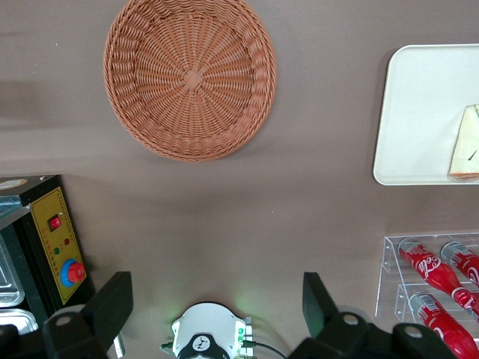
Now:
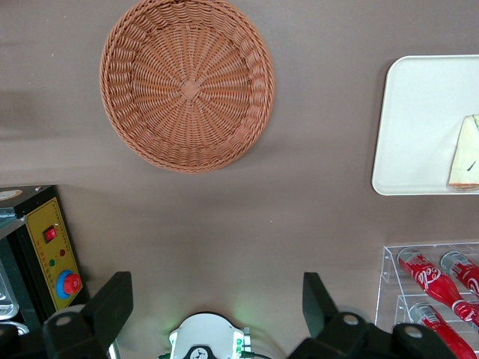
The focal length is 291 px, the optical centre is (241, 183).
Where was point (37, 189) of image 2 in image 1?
[41, 178]
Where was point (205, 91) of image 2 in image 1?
[208, 81]
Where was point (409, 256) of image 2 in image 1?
[409, 246]
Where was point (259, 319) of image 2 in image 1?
[260, 309]
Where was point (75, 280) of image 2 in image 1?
[80, 268]
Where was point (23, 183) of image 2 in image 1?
[28, 173]
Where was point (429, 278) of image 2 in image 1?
[429, 267]
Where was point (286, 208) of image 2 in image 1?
[287, 198]
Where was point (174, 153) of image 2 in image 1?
[177, 143]
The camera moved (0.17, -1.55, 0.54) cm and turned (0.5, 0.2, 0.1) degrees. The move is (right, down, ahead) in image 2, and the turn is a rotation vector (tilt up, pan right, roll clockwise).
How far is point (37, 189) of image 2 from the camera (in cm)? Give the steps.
Match in image 1: (41, 178)
Lens distortion: small
With the camera's turn undone = (41, 178) rotated by (-0.5, -0.2, -0.1) degrees = (40, 181)
Disparity in y = 181 − 189 = -8 px, too small to triangulate
Depth by eye ≈ 57.1 cm
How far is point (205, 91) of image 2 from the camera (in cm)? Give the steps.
Match in image 1: (208, 81)
Lens distortion: small
With the camera's turn undone = (208, 81) rotated by (-0.5, -0.2, -0.1) degrees = (207, 84)
Disparity in y = 84 − 91 = -7 px, too small to triangulate
Depth by eye ≈ 52.8 cm
